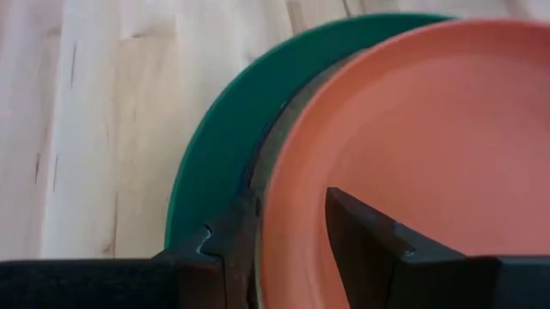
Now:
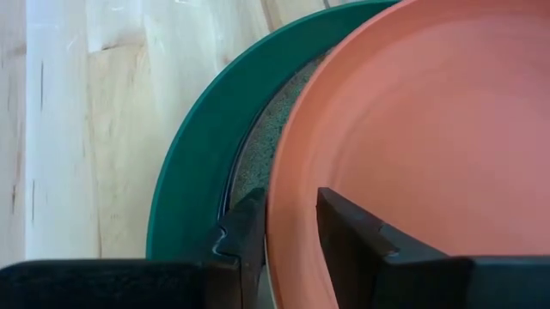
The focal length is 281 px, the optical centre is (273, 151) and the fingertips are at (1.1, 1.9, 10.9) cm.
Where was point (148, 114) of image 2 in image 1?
[172, 101]
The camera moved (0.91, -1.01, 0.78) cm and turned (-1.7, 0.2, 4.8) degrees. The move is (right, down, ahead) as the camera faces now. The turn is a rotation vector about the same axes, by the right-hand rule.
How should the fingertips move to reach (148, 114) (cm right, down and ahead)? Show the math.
Match in image 1: (172, 101)
Lens distortion: small
Without the rotation = (172, 101) rotated by (1.7, -0.2, -4.8) degrees = (166, 101)
Disparity in x = 166 − 148 = 18 px
Pixels from centre = 166 − 273 = -107 px
Depth = (focal length × move right − pixels from centre × move ahead) ÷ disparity = (281 × 0.91 − (-107) × 0.78) ÷ 18 = (255.71 − (-83.46)) ÷ 18 = 339.17 ÷ 18 = 18.8 cm
Right of the camera = (x − centre x) × depth ÷ focal length = (148 − 273) × 18.8 ÷ 281 = -8.4 cm
Down from the camera = (y − centre y) × depth ÷ focal length = (114 − 151) × 18.8 ÷ 281 = -2.5 cm
Offset = (right, down, depth) − fingertips = (-8.4, -2.5, 18.8) − (1.1, 1.9, 10.9) = (-9.5, -4.4, 7.9) cm
Between the fingers? no
